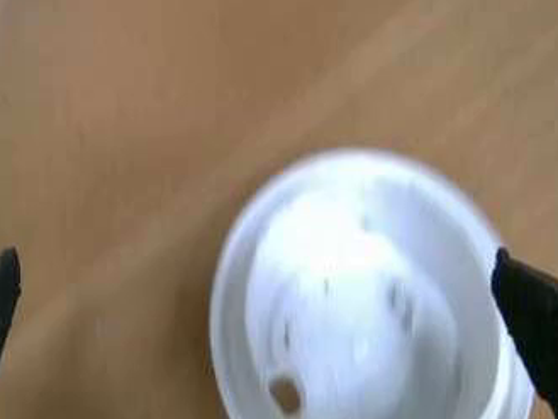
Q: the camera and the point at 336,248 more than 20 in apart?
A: No.
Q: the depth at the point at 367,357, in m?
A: Maybe 0.186 m.
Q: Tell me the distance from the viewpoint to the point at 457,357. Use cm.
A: The point at 457,357 sits about 18.6 cm away.
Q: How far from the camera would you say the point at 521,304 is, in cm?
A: The depth is 11.9 cm.
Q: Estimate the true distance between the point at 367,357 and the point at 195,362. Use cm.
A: roughly 5.8 cm
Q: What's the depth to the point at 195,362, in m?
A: Maybe 0.191 m.
